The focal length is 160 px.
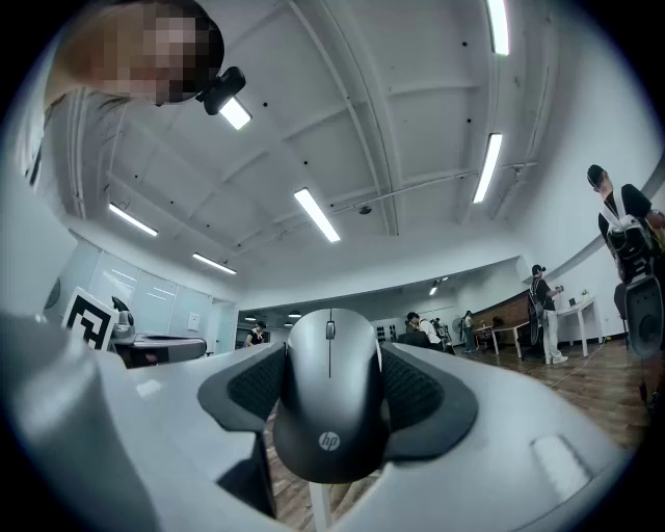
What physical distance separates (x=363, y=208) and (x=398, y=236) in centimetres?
193.9

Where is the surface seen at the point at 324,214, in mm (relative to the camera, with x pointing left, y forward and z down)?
(92, 2289, -783)

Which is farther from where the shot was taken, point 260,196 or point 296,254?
point 296,254

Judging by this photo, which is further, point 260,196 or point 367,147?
point 260,196

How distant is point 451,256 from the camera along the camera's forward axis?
305.9cm

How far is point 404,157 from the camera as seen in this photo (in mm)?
2147

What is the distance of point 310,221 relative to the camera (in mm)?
2678

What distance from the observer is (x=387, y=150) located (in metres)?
1.90

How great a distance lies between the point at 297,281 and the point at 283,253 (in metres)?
1.08

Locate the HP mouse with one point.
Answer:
(329,406)

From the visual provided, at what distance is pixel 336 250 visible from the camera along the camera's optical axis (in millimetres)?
4321

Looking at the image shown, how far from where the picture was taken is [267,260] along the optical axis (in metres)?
5.21

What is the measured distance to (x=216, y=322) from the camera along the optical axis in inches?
175.89

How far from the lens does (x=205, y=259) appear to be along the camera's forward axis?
3.24 meters

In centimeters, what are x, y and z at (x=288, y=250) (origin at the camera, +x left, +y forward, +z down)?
(132.0, 475.8, -48.4)

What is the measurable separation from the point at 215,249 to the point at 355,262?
14.101 ft

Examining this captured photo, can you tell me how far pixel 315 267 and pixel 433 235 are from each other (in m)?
3.22

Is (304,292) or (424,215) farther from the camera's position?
(304,292)
